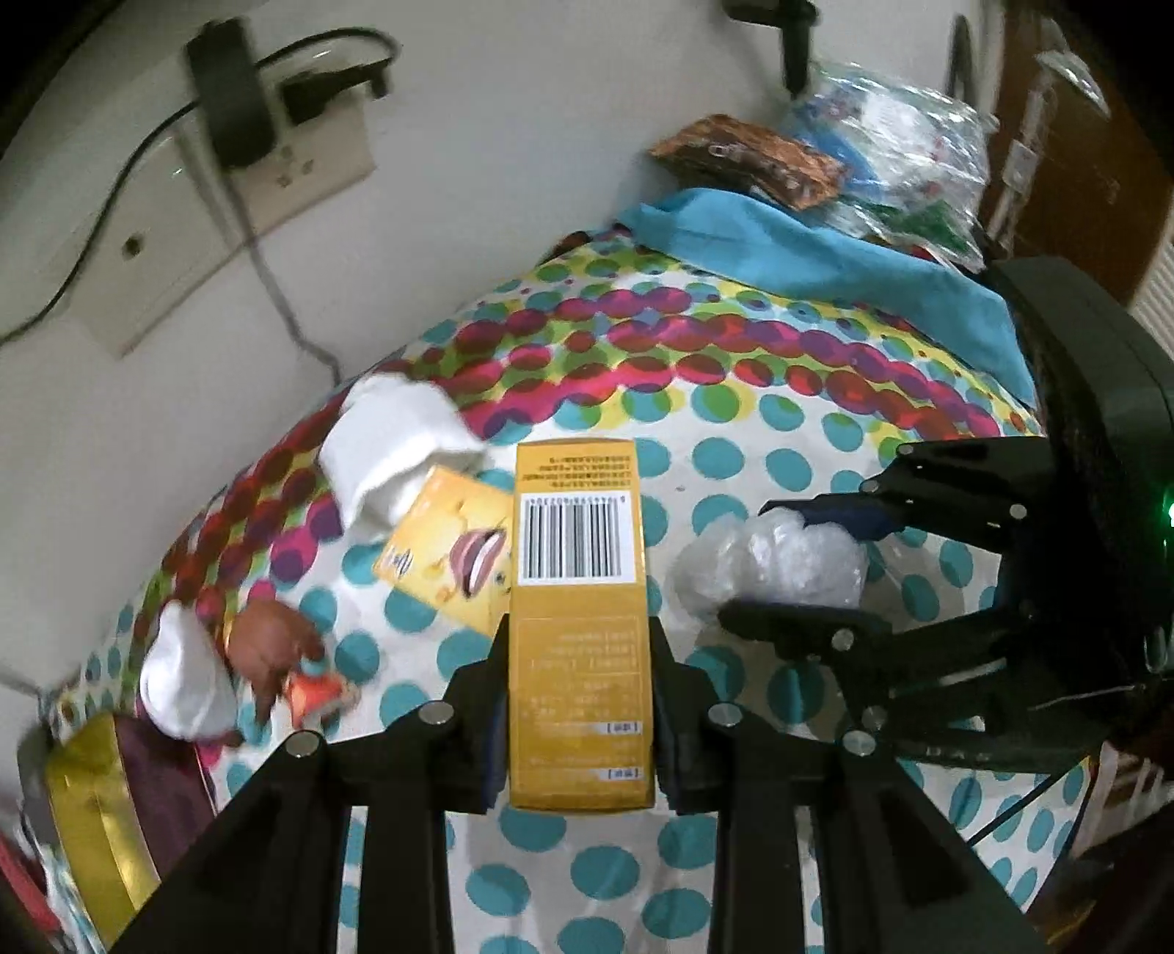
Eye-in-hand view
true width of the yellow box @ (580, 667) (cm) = 2.9
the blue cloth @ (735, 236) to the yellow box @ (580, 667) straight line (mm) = 283
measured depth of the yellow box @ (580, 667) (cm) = 8.8
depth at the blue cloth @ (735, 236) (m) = 0.246
